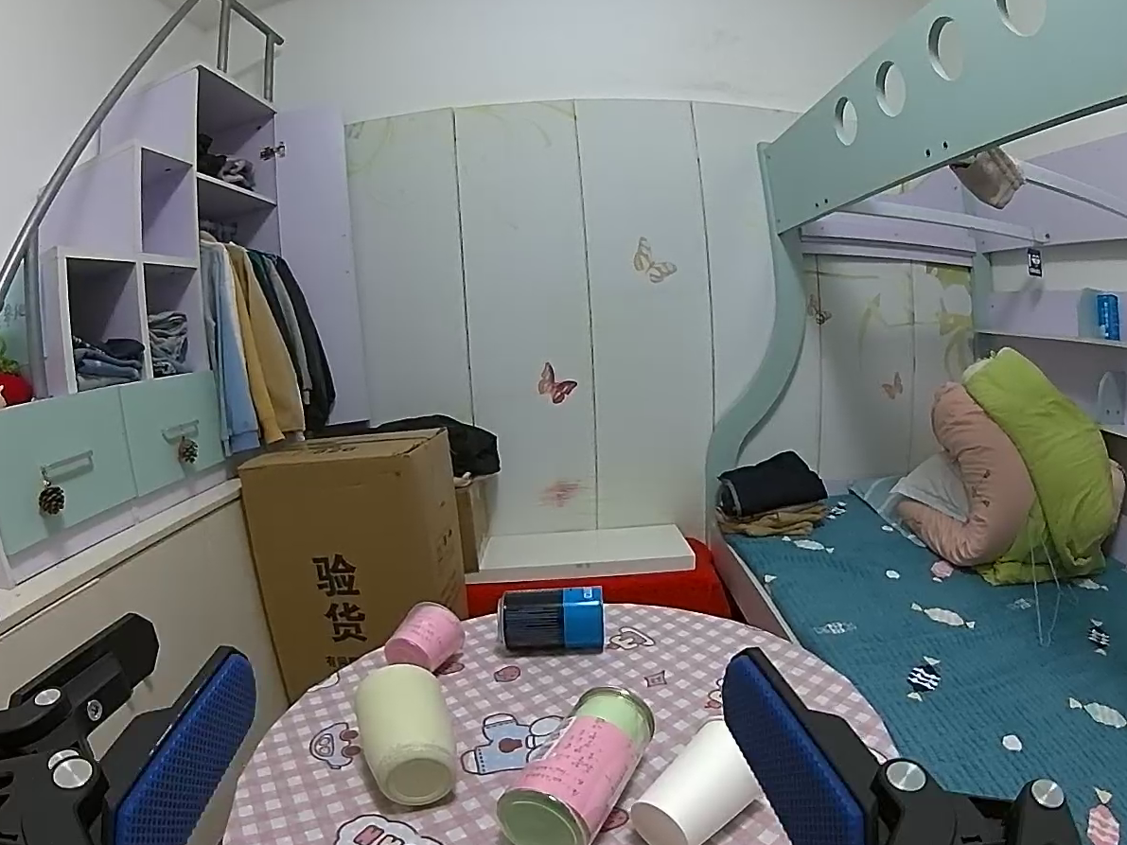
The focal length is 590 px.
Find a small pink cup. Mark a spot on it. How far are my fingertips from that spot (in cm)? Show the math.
Where the fingertips would meet: at (489, 650), depth ~ 12.9 cm
Small pink cup: at (431, 635), depth ~ 58.4 cm
Ahead = object depth - fingertip depth = 58.4 - 12.9 = 45.5 cm
Right of the fingertips ~ -5.5 cm
Down from the fingertips ~ 11.3 cm
Straight-line distance = sqrt(ahead**2 + right**2 + down**2) = sqrt(45.5**2 + (-5.5)**2 + 11.3**2) = 47.2 cm
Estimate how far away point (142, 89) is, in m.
1.187
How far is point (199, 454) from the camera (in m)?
1.283
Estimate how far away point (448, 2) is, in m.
1.538
